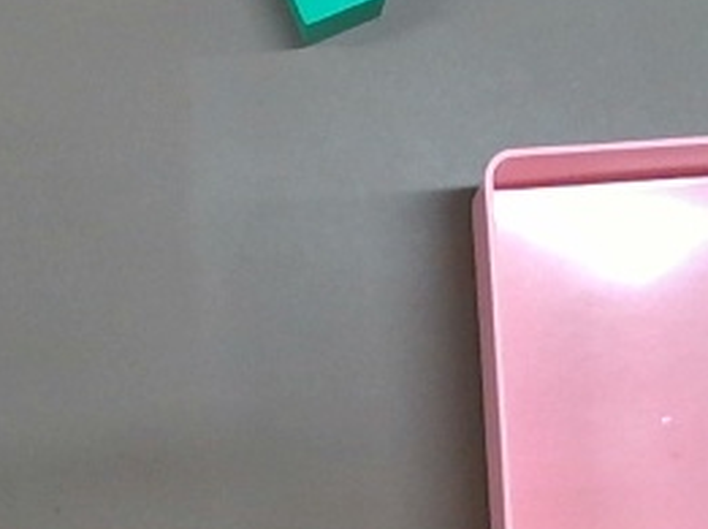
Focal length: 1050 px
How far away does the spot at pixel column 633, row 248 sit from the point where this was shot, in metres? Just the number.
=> 0.64
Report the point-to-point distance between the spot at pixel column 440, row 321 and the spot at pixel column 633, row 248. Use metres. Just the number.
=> 0.12
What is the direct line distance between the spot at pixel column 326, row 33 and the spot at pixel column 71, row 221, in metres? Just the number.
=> 0.18
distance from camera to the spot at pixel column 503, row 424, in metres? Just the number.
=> 0.55
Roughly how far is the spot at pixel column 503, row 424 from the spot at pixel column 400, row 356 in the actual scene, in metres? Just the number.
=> 0.10
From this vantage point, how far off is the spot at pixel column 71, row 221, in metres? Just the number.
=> 0.63
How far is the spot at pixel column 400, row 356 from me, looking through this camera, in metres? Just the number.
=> 0.63
